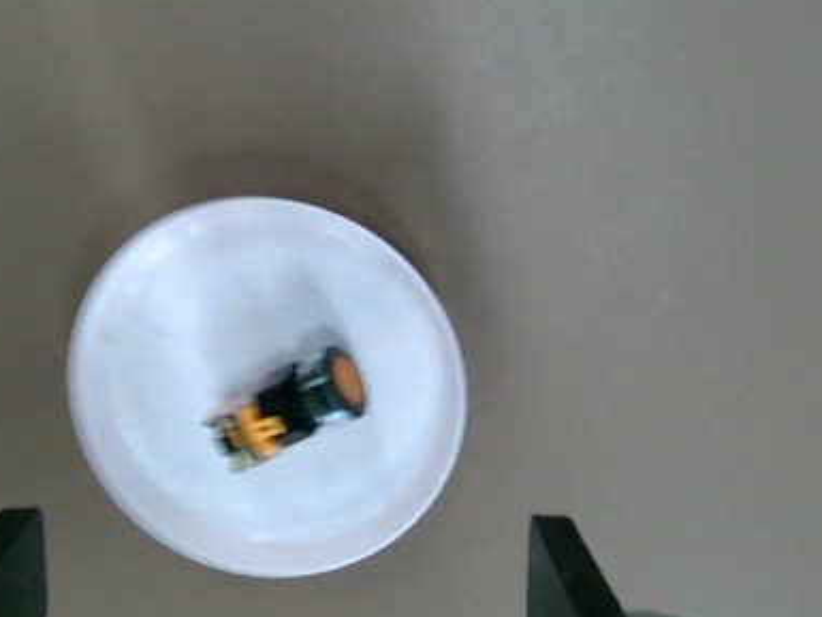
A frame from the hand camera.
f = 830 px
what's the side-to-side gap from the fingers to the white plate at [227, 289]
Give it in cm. My estimate is 4.5 cm left.
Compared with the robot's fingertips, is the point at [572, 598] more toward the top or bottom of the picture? The point at [572, 598] is closer to the bottom edge than the robot's fingertips.
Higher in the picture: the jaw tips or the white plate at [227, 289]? In the picture, the white plate at [227, 289] appears higher than the jaw tips.
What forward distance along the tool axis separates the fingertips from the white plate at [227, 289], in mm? About 232 mm, forward only.
